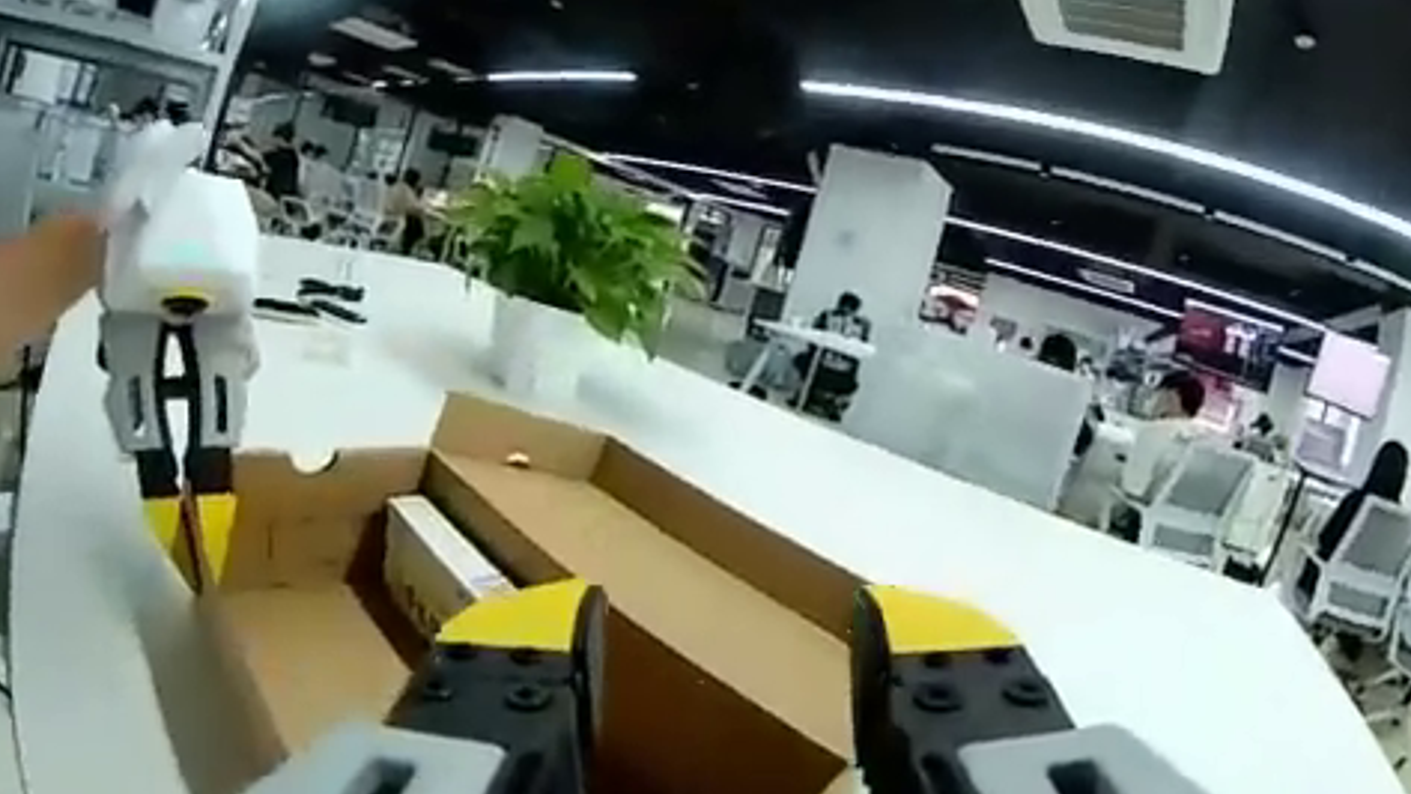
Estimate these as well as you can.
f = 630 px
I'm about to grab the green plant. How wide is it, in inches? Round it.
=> 7 in.
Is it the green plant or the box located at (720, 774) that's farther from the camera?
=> The green plant.
